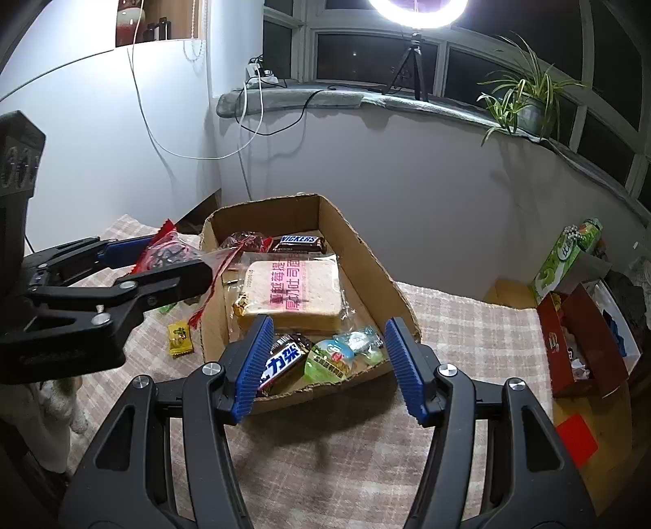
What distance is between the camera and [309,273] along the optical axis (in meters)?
0.26

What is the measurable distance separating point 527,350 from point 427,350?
0.847ft

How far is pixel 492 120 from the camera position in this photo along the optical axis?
45.6cm

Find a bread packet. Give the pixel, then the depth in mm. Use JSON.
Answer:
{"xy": [295, 293], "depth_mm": 241}

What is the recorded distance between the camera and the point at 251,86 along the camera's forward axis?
1.905 ft

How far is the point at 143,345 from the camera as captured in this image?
0.22 m

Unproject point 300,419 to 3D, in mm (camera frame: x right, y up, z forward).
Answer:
(-23, -140, 183)

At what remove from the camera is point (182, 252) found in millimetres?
129

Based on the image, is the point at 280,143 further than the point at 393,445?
Yes

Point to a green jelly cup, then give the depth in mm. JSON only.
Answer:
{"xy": [330, 360], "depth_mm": 198}

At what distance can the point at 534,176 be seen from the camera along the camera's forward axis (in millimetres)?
449

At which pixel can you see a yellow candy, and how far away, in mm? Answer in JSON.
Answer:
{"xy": [180, 338], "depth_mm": 223}

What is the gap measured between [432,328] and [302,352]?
148 mm

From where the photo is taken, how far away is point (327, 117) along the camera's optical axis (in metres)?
0.55

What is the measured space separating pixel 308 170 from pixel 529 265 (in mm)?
738

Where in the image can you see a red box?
[586,342]

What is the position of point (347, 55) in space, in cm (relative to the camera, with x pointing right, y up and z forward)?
(10.6, 105.7, 100.2)

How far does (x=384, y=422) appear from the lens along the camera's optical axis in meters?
0.18

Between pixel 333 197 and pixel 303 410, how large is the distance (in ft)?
1.90

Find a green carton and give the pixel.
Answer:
(566, 256)

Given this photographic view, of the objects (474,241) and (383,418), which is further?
(474,241)

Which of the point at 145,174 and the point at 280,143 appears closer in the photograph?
the point at 145,174

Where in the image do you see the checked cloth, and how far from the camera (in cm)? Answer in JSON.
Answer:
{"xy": [468, 346], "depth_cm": 23.7}
